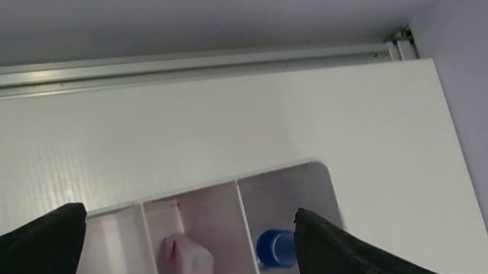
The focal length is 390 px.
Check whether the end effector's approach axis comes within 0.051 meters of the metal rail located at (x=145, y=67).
no
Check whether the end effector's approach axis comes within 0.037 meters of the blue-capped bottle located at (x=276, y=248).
no
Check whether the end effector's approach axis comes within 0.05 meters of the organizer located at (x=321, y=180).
no
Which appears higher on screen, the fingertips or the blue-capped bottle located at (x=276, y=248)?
The fingertips are higher in the 2D image.
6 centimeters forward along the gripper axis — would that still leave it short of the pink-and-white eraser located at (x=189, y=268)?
no
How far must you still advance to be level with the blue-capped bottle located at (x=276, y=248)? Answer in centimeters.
2.4 centimeters forward.
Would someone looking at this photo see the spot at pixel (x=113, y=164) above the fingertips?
Yes.
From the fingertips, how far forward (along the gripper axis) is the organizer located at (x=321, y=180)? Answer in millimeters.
About 52 millimeters, forward only.
